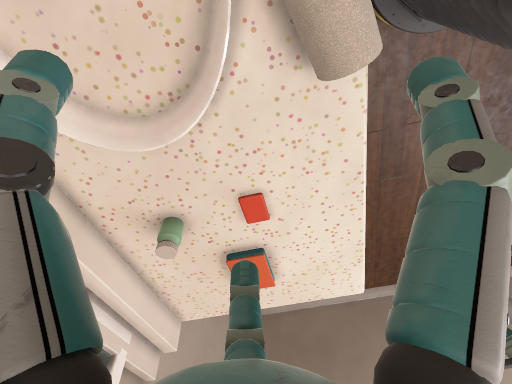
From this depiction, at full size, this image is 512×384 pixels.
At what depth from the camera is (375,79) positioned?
139.6 cm

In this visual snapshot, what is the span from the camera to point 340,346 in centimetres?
235.9

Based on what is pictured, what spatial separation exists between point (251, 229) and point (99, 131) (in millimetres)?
410

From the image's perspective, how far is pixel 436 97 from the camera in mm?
90

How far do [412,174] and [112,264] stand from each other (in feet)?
5.743

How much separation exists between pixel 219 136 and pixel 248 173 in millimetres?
108

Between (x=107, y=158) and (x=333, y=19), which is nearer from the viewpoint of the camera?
(x=333, y=19)

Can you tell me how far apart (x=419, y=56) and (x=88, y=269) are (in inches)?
61.99

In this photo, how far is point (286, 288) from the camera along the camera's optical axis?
92.8 centimetres

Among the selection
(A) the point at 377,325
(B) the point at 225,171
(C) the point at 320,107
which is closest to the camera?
(C) the point at 320,107

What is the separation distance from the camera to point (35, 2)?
40.8cm

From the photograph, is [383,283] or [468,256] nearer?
[468,256]

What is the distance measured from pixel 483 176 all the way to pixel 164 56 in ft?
1.627

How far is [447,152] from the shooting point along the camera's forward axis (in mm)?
72

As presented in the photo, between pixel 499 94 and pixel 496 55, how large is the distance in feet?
0.742

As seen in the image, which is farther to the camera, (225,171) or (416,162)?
(416,162)

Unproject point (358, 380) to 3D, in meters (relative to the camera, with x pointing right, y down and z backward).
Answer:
(0.782, 1.438, -2.157)

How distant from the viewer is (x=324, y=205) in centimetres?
69.2

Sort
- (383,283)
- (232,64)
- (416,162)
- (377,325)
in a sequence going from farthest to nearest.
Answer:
(383,283)
(377,325)
(416,162)
(232,64)

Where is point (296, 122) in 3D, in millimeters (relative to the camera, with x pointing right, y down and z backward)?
(78, -134, -546)

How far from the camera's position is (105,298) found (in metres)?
0.739

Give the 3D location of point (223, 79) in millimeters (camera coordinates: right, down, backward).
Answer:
(-56, -194, -489)

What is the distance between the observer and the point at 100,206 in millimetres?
666
